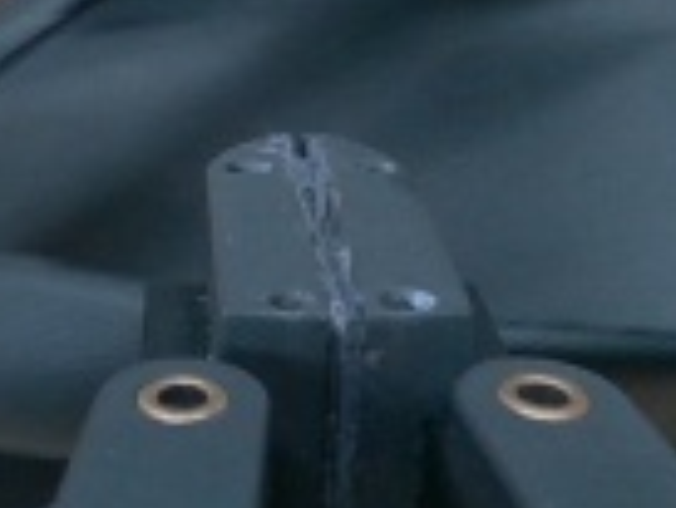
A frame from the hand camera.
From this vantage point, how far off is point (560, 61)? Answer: Roughly 18.8 cm from the viewpoint.
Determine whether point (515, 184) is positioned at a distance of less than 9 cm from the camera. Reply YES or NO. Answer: NO
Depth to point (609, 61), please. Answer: Roughly 18.6 cm.
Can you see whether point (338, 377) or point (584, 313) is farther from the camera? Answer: The farther one is point (584, 313).
